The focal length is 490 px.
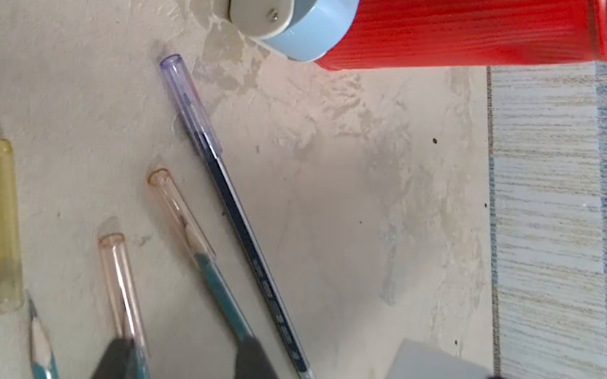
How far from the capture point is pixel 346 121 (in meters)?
0.332

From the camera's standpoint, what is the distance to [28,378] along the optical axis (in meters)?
0.152

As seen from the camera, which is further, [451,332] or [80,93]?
[451,332]

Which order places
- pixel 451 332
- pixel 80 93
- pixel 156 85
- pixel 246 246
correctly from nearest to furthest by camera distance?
pixel 80 93 → pixel 156 85 → pixel 246 246 → pixel 451 332

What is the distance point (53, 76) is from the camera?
147mm

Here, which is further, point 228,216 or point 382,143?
point 382,143

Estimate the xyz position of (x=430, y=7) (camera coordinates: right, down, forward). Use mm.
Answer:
(56, -78, 230)

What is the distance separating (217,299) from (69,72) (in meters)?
0.117

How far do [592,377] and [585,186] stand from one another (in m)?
0.209

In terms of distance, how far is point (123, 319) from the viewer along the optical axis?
0.183 m

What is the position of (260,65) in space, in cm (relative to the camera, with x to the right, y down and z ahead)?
(-2.3, -5.9, 24.5)

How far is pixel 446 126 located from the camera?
1.682 ft

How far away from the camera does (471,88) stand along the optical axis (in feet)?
1.915

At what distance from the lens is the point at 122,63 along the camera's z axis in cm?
17.1

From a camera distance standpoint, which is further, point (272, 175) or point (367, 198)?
point (367, 198)

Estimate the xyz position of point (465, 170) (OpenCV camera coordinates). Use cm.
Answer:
(16.1, -2.4, 56.8)

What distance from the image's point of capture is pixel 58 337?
16.0cm

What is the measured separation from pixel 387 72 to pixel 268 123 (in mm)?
165

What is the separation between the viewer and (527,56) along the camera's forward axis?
9.55 inches

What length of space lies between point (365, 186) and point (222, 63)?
168 millimetres

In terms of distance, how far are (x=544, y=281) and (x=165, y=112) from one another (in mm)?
643

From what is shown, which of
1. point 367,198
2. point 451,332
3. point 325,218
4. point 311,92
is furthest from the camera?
point 451,332

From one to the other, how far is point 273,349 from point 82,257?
13.3 centimetres
